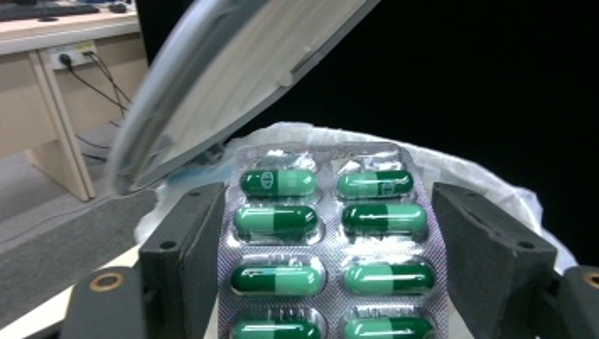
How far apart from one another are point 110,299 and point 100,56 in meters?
1.669

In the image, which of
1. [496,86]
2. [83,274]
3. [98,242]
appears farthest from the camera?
[98,242]

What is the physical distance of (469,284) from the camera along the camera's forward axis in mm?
81

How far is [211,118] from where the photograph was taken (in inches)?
8.73

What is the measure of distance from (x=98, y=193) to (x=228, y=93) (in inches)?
68.77

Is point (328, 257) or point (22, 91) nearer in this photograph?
point (328, 257)

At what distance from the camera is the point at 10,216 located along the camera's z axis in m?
1.544

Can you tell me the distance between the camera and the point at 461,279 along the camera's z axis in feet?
0.275

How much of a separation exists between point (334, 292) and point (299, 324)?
0.011 m

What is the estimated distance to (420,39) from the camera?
1.843ft

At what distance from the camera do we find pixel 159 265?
6.8 cm

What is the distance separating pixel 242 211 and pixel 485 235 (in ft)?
0.183

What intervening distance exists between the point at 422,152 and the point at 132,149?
20.6cm

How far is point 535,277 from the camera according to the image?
6.9cm

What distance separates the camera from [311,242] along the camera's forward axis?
0.295 feet

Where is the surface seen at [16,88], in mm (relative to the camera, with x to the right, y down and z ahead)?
(-1003, -286, 1294)

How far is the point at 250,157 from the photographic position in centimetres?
10.7

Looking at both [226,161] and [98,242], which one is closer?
[226,161]

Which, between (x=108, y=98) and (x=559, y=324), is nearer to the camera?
(x=559, y=324)

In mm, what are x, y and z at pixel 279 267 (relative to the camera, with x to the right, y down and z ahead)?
(-5, 23, 84)

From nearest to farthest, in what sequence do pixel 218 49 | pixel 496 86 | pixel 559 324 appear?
pixel 559 324 → pixel 218 49 → pixel 496 86

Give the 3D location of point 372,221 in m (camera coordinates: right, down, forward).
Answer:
(0.018, 0.013, 0.091)
